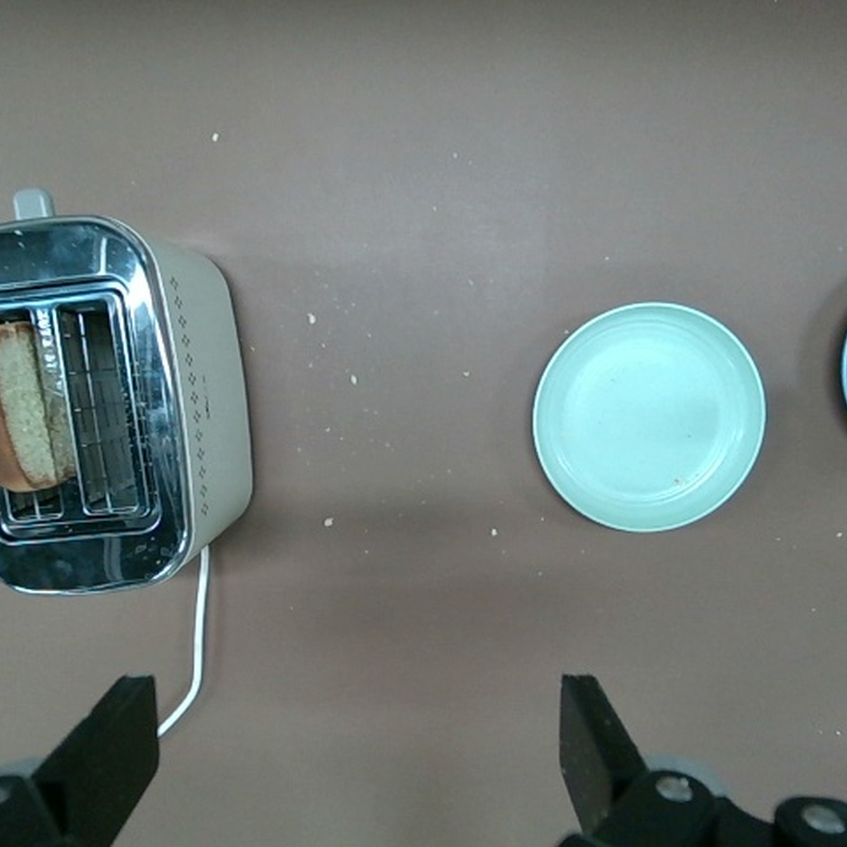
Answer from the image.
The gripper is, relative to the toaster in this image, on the right.
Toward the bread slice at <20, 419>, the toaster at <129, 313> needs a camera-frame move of 5.8 centimetres left, 6.7 centimetres down and 2.2 centimetres back.
